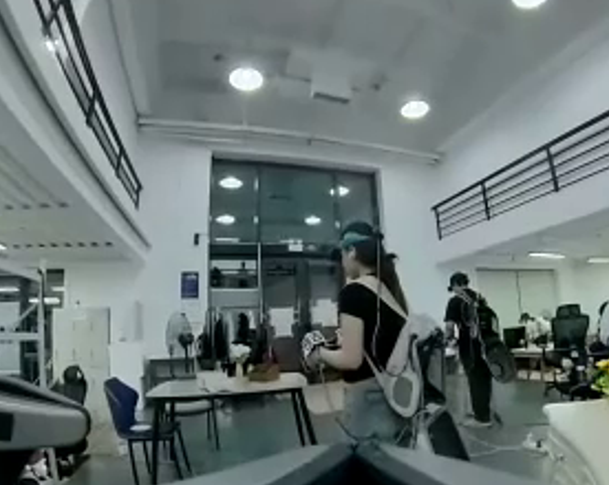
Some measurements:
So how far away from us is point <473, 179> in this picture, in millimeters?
6124 millimeters
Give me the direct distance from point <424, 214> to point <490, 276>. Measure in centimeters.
198.0 centimeters
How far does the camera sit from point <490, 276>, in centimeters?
637.3 centimeters
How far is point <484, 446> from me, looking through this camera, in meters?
2.203 meters
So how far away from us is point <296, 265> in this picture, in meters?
6.420 meters
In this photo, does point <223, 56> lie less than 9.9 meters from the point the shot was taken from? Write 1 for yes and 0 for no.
1
